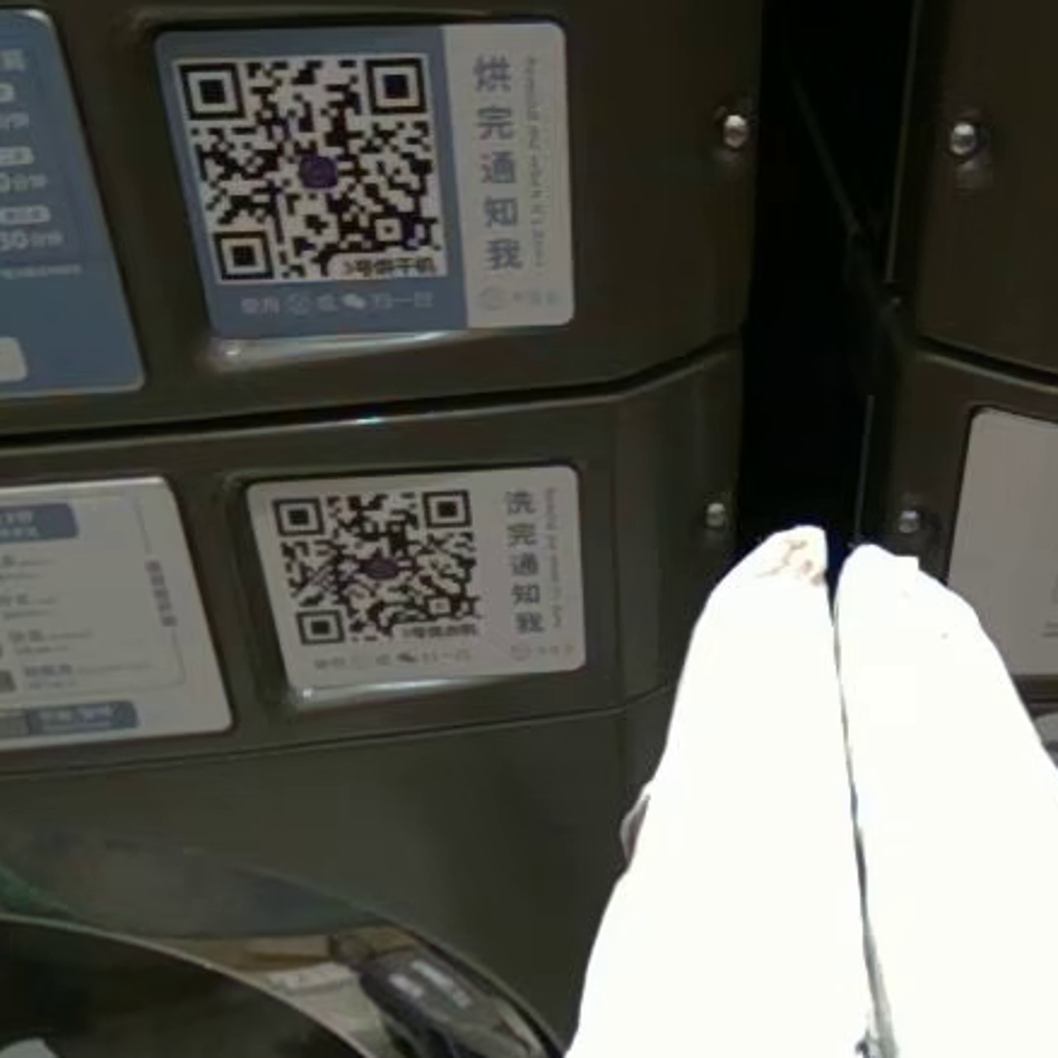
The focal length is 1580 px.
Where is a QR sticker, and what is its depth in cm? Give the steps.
Location: (314, 126)
Edges: (197, 172), (440, 163)
Apparent size = sqrt((440 - 197)**2 + (172 - 163)**2) = 243 px
Real size ~ 6.3 cm
Distance from the camera = focal length * real size / apparent size = 1580 * 6.3 / 243 = 41.0 cm
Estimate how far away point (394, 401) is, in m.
0.463
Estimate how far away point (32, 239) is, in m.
0.409
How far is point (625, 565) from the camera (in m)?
0.529
